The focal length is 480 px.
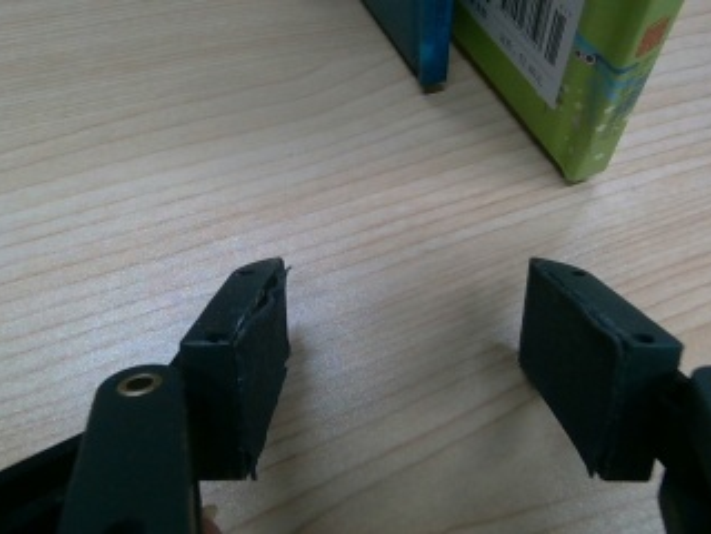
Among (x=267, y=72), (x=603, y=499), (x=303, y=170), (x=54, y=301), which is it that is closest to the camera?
(x=603, y=499)

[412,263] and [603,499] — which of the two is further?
[412,263]

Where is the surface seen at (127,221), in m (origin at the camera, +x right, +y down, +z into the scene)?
(-0.060, -0.012, 0.128)

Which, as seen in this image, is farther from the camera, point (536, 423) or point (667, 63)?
point (667, 63)

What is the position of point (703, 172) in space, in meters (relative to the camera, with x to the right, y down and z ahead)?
(0.098, -0.027, 0.134)

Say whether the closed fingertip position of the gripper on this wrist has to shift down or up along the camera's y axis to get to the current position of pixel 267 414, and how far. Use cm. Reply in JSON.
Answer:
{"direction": "down", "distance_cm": 1.8}

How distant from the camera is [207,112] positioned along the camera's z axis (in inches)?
5.85

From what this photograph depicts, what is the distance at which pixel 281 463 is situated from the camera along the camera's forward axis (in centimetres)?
9.6

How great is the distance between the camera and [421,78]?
14.7 cm

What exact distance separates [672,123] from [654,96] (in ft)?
0.04

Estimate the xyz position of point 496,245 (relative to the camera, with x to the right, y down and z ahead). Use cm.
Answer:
(3.6, -0.5, 12.2)

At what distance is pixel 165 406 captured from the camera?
0.06m

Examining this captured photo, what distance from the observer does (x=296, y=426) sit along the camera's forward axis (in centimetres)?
10.0

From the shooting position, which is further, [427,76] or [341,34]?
[341,34]

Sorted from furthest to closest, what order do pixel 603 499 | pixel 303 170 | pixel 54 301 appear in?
1. pixel 303 170
2. pixel 54 301
3. pixel 603 499

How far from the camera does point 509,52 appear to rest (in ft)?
0.43

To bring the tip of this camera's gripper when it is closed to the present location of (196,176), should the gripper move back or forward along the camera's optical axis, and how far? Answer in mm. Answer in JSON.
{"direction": "forward", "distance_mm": 23}

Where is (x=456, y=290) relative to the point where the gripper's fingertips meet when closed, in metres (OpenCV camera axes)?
(0.013, -0.001, 0.003)

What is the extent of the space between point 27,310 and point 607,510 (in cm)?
13.3

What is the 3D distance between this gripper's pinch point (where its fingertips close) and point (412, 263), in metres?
0.01

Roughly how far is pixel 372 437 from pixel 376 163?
7.5 cm

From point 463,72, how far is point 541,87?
3.9cm

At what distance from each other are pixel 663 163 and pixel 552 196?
3.6cm

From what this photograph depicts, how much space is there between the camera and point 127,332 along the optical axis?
0.364 feet

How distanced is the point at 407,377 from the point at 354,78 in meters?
0.10

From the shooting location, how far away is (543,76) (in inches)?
4.81

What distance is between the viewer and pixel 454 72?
0.517 feet
